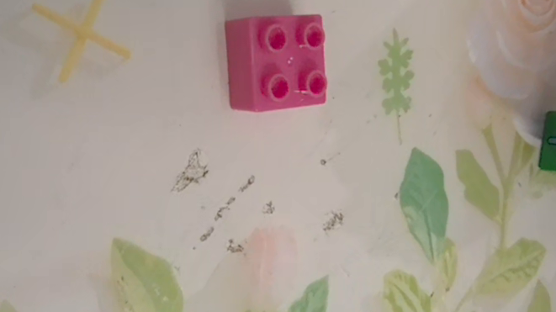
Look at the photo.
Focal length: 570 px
the pink cube-like studded brick width across ... 0.035 meters.
the pink cube-like studded brick observed depth ... 0.201 meters.
